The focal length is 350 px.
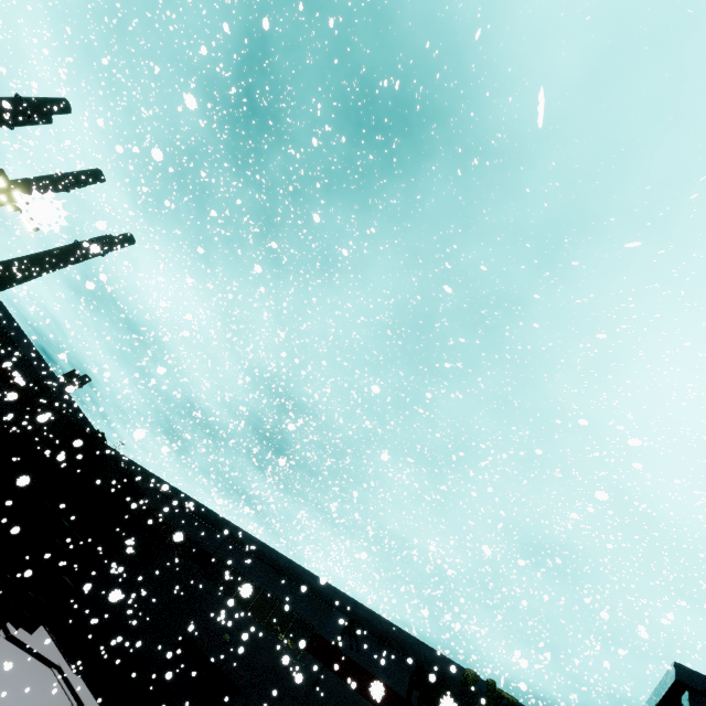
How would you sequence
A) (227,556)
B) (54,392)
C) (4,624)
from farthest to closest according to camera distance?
(54,392) > (227,556) > (4,624)

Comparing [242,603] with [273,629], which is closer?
[273,629]

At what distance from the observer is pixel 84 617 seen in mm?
23656

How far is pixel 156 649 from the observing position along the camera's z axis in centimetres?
2100

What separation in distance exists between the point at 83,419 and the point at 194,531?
19406 mm

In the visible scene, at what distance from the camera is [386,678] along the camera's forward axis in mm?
17984

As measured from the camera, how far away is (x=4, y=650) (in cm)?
1576

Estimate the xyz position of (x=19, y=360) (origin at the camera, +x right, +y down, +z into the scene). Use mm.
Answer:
(-30235, 650, 31984)

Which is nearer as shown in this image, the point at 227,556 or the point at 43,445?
the point at 43,445

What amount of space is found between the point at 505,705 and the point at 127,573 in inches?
988

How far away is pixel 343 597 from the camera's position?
70.2 feet

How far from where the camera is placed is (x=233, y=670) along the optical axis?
63.8 feet

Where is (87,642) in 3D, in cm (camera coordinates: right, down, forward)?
(-1652, 1803, 2198)

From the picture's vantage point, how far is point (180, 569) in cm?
2498

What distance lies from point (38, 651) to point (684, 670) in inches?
1228

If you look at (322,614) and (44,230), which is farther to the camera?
(322,614)

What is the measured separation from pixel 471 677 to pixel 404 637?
360 centimetres

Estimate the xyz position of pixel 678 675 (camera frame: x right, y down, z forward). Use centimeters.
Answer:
(1470, 1455, 1591)

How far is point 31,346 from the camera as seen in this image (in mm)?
32344

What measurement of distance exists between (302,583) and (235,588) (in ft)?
15.5

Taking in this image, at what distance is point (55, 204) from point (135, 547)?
33884mm

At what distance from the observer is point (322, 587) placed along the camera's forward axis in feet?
72.5

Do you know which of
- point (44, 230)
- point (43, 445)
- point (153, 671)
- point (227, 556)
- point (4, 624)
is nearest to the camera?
point (44, 230)
